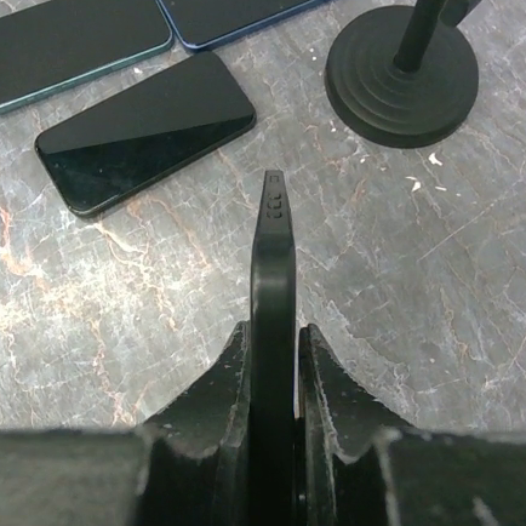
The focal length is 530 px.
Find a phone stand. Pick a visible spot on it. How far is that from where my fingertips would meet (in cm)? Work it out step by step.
Where the fingertips would meet: pixel (281, 333), depth ~ 15.0 cm
Phone stand: pixel (401, 66), depth ~ 36.8 cm
Forward = object depth - fingertip depth = 36.8 - 15.0 = 21.8 cm
Right of the fingertips ~ 8.2 cm
Down from the fingertips ~ -16.4 cm
Straight-line distance = sqrt(forward**2 + right**2 + down**2) = sqrt(21.8**2 + 8.2**2 + (-16.4)**2) = 28.5 cm
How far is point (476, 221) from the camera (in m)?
0.368
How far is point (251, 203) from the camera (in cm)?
36.6
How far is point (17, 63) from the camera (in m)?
0.376
